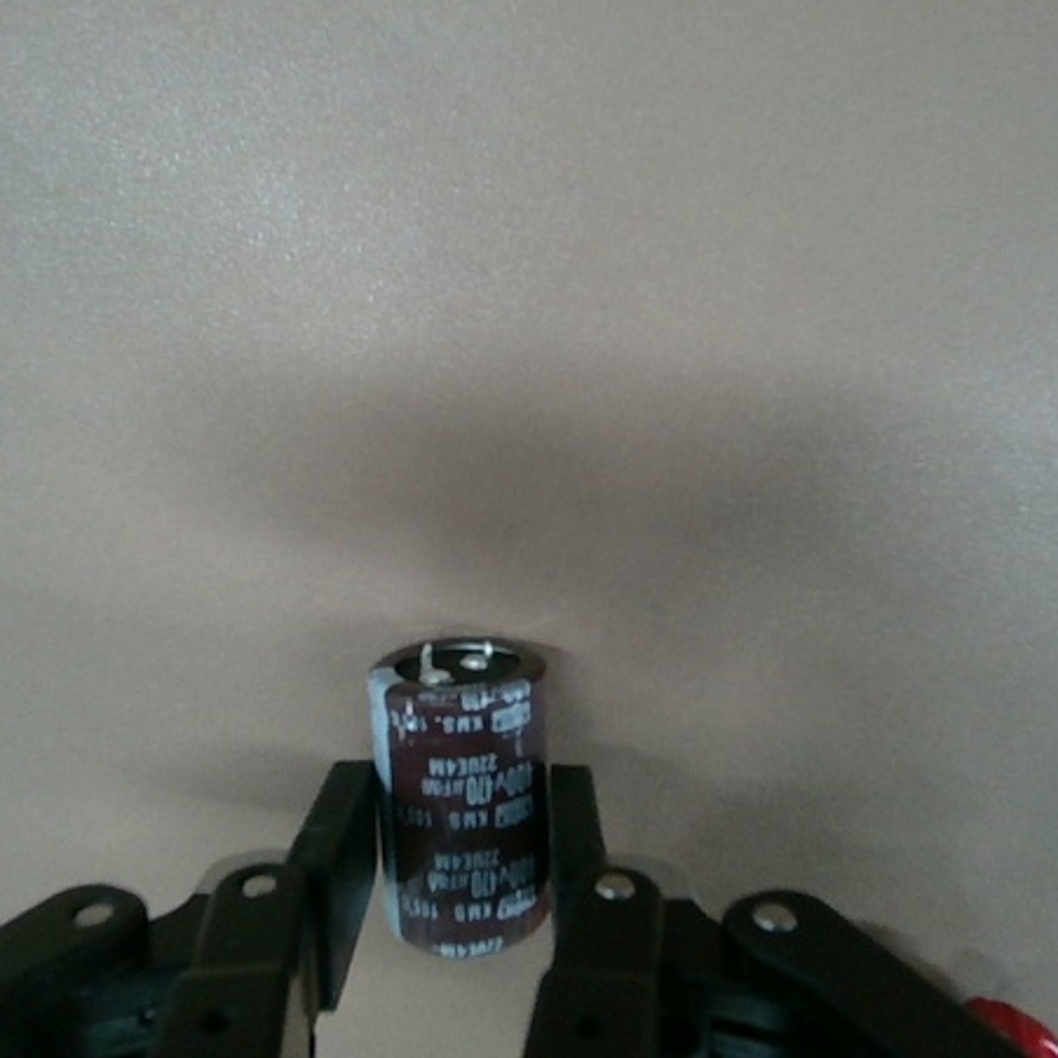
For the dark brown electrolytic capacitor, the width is 1 inch.
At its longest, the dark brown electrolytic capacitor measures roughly 2 inches.
